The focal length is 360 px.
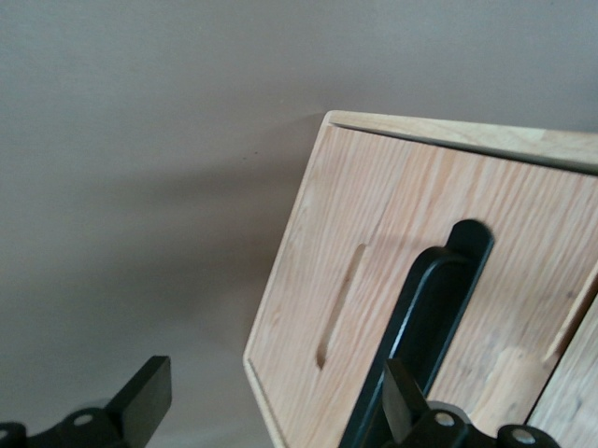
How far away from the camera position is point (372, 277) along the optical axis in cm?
29.0

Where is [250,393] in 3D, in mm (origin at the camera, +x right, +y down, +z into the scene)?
(-72, 234, 514)

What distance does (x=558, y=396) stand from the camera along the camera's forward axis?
0.166m

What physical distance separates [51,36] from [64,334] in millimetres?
283

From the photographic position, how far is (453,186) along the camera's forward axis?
9.35 inches

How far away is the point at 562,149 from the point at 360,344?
0.621 feet

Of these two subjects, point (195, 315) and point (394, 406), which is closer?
point (394, 406)

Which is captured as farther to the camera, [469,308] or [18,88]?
[18,88]

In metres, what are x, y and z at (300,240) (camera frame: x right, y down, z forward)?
(-0.001, 0.013, 0.410)

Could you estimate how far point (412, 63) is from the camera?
445 millimetres

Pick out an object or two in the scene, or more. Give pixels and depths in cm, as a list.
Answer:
- top drawer (411,309): 21.7 cm

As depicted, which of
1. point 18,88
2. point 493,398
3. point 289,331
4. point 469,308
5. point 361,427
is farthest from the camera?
point 289,331

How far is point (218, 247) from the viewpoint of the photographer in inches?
16.48

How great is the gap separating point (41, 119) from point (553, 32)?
0.656 metres

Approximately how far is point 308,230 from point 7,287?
0.973 ft

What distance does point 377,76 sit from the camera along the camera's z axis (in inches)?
16.95

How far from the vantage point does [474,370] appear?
203mm

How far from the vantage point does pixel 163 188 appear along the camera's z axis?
1.218ft
